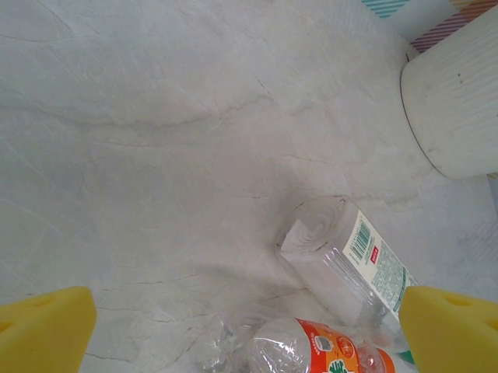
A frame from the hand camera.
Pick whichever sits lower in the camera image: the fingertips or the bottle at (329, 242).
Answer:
the fingertips
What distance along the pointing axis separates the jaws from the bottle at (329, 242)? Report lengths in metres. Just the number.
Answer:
0.102
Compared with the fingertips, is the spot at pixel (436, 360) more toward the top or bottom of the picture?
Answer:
bottom
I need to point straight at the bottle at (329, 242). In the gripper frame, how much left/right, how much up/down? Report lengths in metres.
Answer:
right by 0.057, down by 0.053
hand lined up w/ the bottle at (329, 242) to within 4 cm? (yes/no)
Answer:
no
